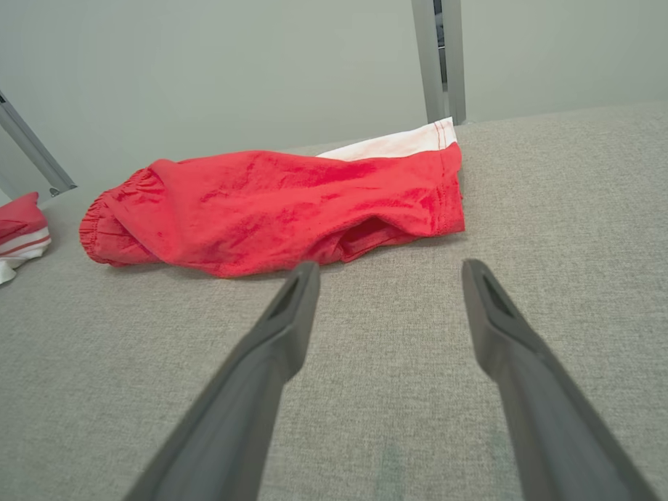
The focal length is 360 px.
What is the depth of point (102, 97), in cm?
78.0
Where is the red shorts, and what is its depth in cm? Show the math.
Location: (277, 208)
Endpoints: (80, 236), (458, 181)
Apparent span = sqrt((458 - 80)**2 + (236 - 181)**2) = 382 px
Real span ~ 30.5 cm
Depth = focal length * real span / apparent span = 360 * 30.5 / 382 = 28.7 cm
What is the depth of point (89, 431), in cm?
20.1
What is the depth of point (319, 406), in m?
0.181
